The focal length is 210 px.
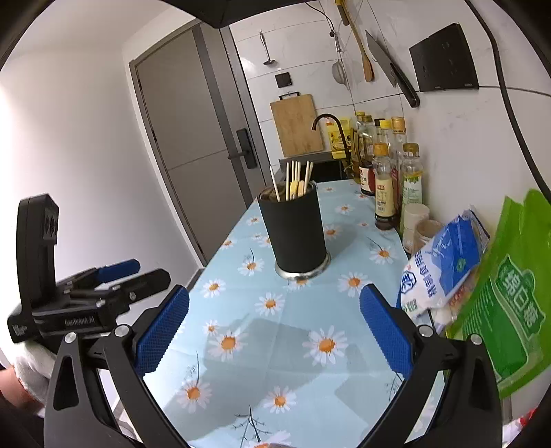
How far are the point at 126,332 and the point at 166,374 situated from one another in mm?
306

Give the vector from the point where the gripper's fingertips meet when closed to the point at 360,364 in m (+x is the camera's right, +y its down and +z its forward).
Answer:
(0.113, 0.143, 0.091)

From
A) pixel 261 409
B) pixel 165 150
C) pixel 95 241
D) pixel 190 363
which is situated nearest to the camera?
pixel 261 409

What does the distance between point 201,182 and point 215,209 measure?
25.3 centimetres

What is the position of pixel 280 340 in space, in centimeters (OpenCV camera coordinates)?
(1.0, 17.1, 29.2)

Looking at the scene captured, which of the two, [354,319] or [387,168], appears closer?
[354,319]

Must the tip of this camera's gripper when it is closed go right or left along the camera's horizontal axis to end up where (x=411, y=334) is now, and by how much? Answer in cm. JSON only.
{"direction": "right", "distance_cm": 5.2}

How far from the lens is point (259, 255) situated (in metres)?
0.511

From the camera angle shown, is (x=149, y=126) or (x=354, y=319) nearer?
(x=354, y=319)

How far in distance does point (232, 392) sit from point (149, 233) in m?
1.588

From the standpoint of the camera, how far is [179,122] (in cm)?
132.3

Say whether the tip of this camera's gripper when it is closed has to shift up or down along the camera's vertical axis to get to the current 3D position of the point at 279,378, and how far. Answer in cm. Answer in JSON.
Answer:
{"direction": "down", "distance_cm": 16.6}

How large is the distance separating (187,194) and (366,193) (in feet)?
4.704

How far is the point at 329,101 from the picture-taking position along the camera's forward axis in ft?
3.485

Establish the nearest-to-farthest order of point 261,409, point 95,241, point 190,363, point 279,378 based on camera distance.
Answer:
point 261,409 < point 279,378 < point 190,363 < point 95,241

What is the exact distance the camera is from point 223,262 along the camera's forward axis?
52.4 cm

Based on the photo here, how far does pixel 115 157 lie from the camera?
3.851 ft

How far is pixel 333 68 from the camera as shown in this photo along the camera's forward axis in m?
0.858

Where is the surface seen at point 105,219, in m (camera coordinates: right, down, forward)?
(-1.149, -0.060, 1.111)

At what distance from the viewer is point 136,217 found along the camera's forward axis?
54.02 inches

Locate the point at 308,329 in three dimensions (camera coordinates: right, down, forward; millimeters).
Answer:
(53, 155, 298)

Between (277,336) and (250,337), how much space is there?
4.4cm

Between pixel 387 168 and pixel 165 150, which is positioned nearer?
pixel 387 168

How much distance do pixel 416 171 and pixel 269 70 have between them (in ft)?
3.713

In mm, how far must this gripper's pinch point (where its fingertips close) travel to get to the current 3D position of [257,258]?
378

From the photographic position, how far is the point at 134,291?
0.123 meters

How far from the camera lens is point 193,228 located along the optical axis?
1817 mm
